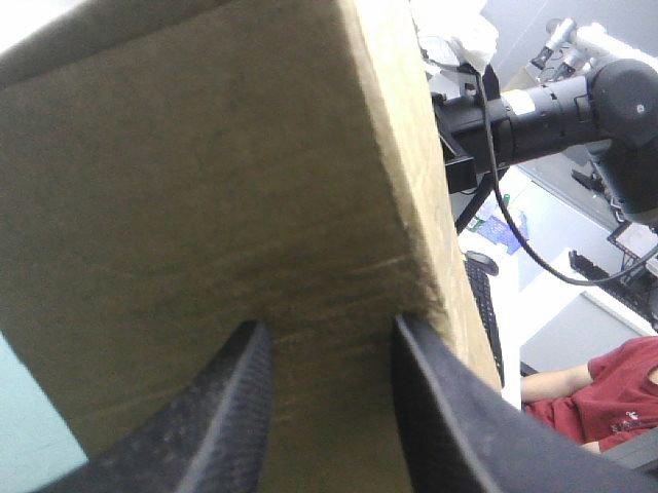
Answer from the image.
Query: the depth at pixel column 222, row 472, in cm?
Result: 7.2 centimetres
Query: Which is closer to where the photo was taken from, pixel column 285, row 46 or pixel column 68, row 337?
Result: pixel column 285, row 46
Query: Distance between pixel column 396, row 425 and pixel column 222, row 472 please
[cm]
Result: 6.4 centimetres
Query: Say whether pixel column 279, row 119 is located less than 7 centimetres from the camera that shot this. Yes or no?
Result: no
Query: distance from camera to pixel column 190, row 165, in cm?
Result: 10.4 centimetres
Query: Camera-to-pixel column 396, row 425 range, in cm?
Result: 12.6 centimetres
